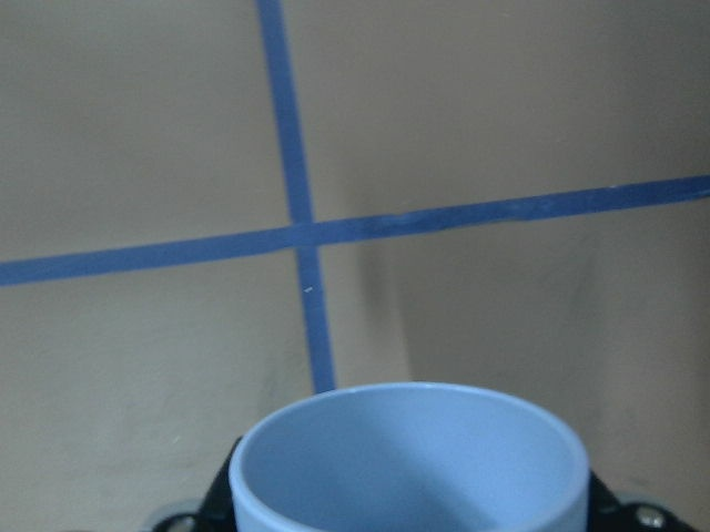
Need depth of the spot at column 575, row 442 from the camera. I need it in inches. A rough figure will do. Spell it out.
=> six inches
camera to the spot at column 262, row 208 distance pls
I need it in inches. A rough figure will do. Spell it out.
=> eight inches
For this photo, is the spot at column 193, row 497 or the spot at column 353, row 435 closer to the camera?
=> the spot at column 353, row 435
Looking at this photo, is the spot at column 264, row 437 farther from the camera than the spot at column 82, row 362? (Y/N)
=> N
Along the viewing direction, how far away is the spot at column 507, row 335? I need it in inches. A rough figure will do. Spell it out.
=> eight inches
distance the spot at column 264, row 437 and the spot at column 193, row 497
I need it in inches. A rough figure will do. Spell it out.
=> four inches
